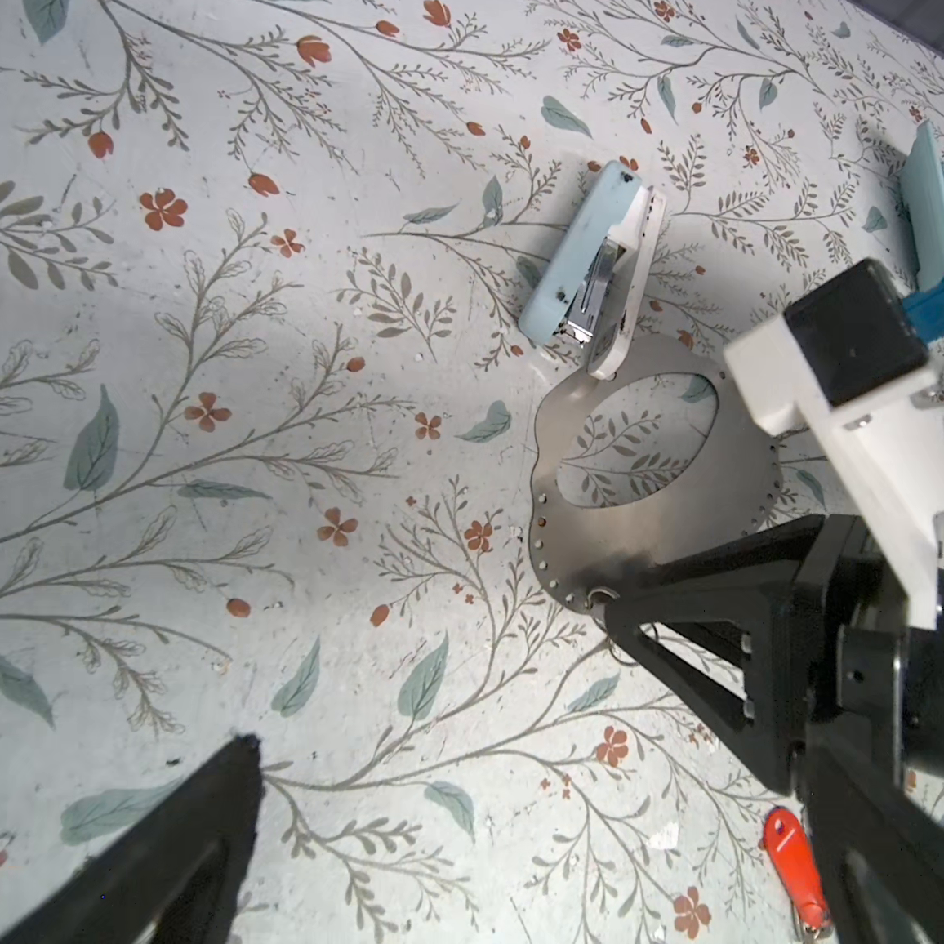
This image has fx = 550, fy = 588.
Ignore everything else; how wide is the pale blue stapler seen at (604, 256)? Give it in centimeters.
4.5cm.
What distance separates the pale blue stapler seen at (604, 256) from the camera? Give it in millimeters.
268mm.
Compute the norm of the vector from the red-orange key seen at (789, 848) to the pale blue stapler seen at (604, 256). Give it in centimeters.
27.9cm.
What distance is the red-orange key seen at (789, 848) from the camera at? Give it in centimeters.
26.2cm.
